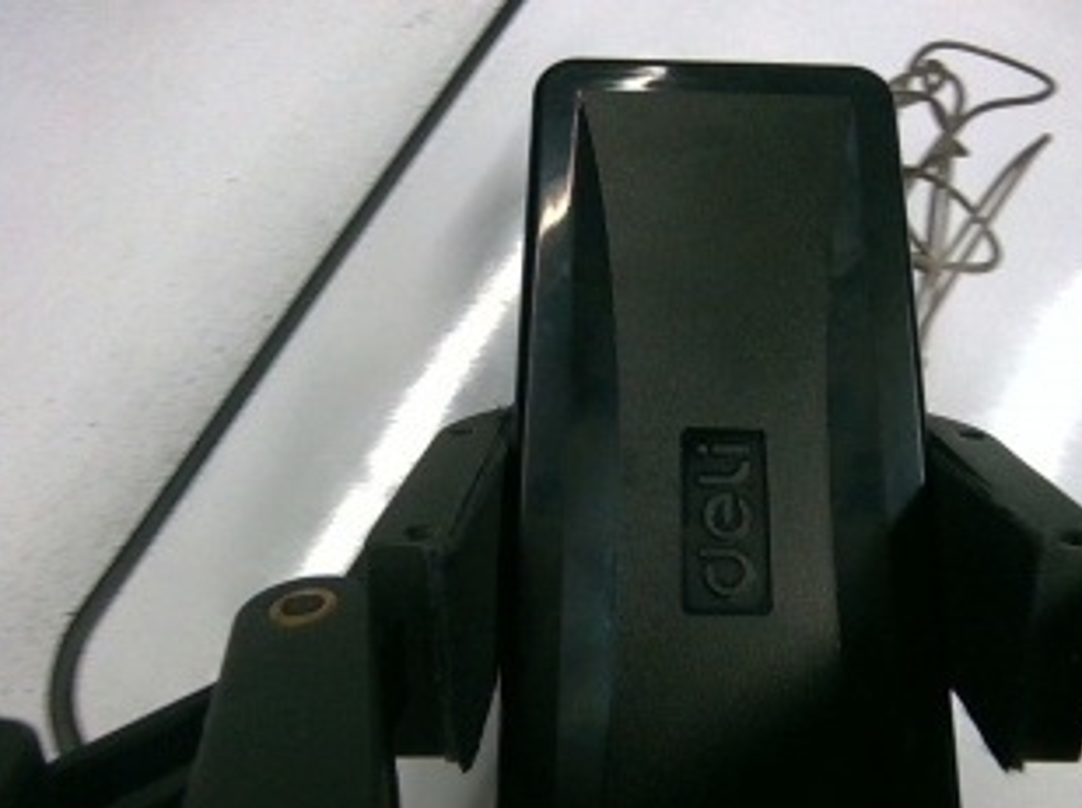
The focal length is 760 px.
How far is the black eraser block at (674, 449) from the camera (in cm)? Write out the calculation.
Physical size ≈ 4.2 cm
Edges: (519, 449), (919, 449)
Size in pixels = 919 - 519 = 400 px
Distance from the camera = focal length · physical size / size in pixels = 760 · 4.2 / 400 = 8.0 cm
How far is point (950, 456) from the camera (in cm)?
8.0
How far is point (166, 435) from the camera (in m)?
0.120
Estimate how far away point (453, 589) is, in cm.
6.5
